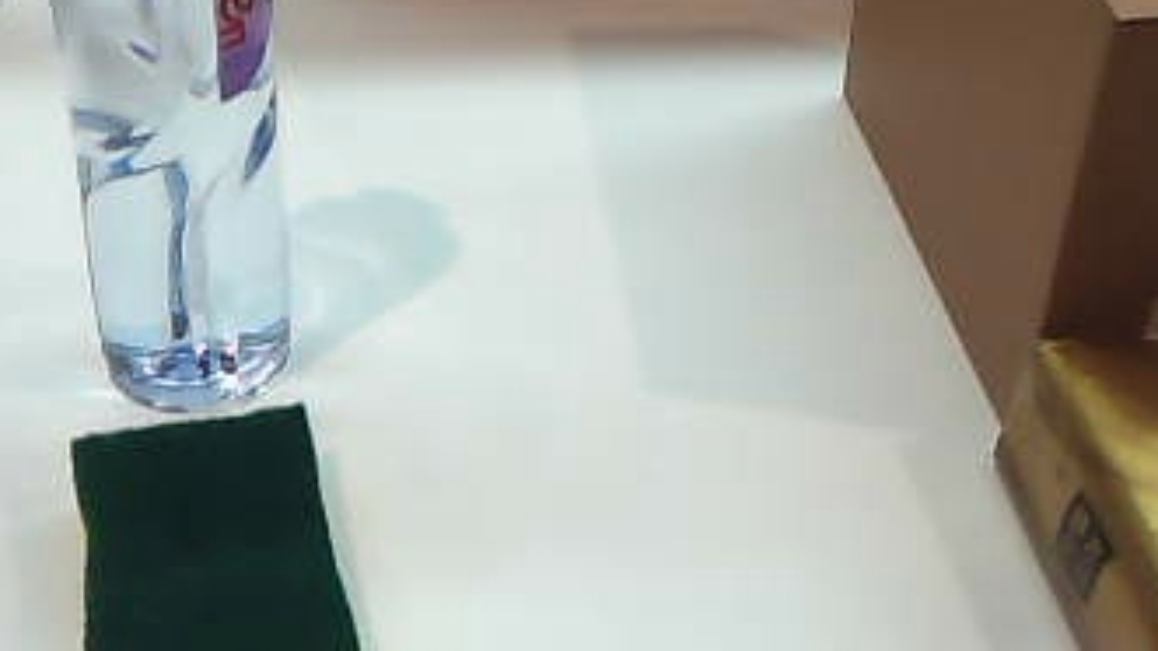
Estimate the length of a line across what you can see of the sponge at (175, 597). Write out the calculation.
Real span ≈ 6.7 cm
Opposite edges: (85, 611), (337, 573)
Span in pixels = sqrt((337 - 85)^2 + (611 - 573)^2) = 255 px
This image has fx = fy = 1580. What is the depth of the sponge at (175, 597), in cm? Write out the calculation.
Depth = focal length * real span / span in pixels = 1580 * 6.7 / 255 = 41.5 cm
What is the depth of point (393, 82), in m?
0.717
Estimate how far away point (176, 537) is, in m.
0.461
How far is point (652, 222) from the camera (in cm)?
64.8
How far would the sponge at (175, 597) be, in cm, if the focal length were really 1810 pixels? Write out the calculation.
Depth = focal length * real span / span in pixels = 1810 * 6.7 / 255 = 47.6 cm
